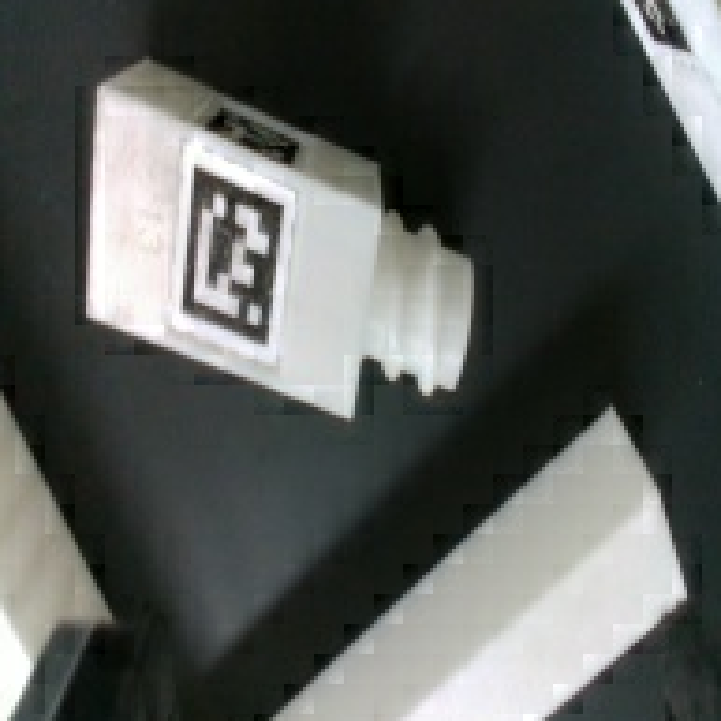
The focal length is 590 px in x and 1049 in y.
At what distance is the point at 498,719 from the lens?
164 mm

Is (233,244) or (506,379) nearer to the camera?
(233,244)

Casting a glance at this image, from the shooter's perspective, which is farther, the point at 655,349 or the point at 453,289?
the point at 655,349

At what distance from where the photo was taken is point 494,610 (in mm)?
163

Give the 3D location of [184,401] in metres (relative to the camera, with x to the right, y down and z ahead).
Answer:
(-0.051, 0.007, 0.173)

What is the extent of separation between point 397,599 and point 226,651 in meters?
0.056

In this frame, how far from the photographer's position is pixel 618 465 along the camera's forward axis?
0.161 metres

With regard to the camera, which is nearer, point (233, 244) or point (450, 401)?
point (233, 244)

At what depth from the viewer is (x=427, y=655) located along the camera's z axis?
170mm

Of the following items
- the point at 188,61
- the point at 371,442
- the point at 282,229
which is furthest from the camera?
the point at 371,442

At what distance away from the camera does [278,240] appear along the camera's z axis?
0.136 meters

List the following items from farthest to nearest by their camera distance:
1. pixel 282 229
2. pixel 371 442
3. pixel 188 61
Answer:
1. pixel 371 442
2. pixel 188 61
3. pixel 282 229

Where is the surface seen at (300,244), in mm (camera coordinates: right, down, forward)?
(-14, -15, 137)

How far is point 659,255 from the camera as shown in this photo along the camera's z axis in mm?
166

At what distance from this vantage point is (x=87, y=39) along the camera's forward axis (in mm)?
156

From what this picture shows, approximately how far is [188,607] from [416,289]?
0.319 ft

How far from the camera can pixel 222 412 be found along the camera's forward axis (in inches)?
6.85

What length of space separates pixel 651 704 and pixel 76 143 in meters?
0.203

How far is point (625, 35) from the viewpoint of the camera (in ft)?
0.506

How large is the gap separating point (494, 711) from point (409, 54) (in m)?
0.104

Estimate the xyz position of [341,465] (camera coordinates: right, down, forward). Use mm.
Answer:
(-6, 18, 179)

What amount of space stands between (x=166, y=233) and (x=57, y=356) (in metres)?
0.059

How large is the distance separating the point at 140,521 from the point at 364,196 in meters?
0.095
